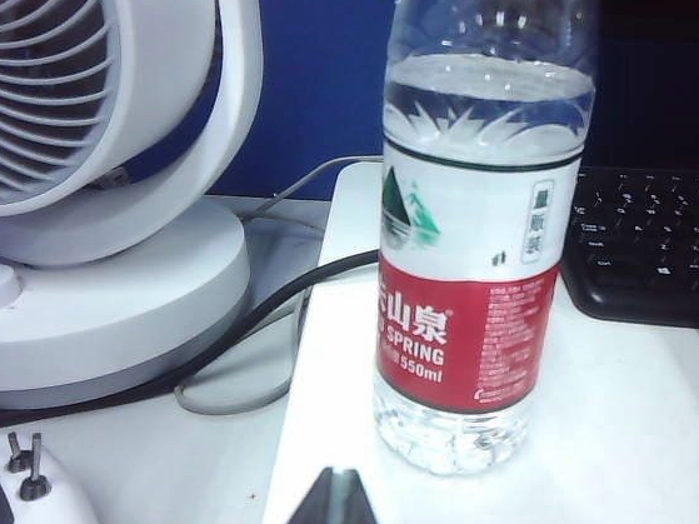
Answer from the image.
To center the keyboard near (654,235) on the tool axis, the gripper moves 16.6 cm right and 8.4 cm down.
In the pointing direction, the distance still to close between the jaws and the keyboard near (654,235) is 24.6 cm.
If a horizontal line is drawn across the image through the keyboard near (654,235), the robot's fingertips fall below it.
